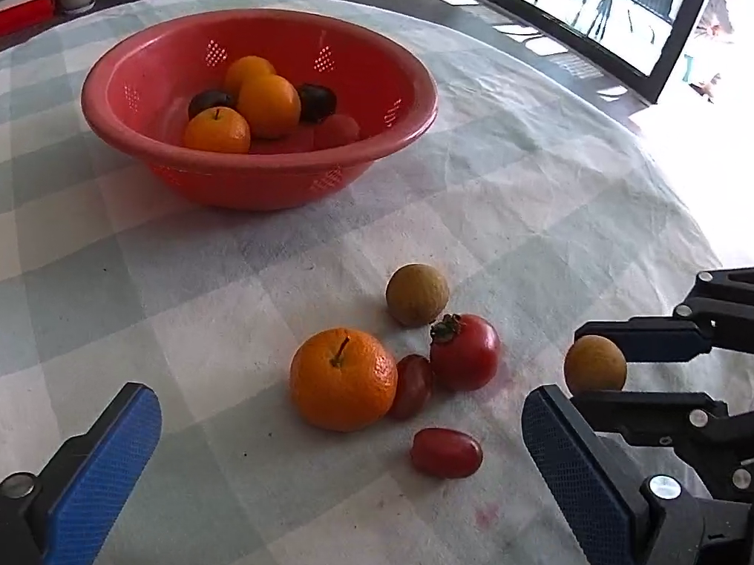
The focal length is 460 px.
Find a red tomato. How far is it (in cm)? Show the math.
Location: (464, 353)
Opposite edges: (465, 314), (465, 390)
Apparent size = 390 - 314 = 76 px
Real size ≈ 3.4 cm
Depth = focal length * real size / apparent size = 460 * 3.4 / 76 = 20.6 cm
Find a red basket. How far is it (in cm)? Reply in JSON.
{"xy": [138, 92], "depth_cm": 27.1}
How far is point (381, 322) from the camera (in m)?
0.224
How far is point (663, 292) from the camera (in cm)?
26.7
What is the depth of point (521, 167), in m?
0.329
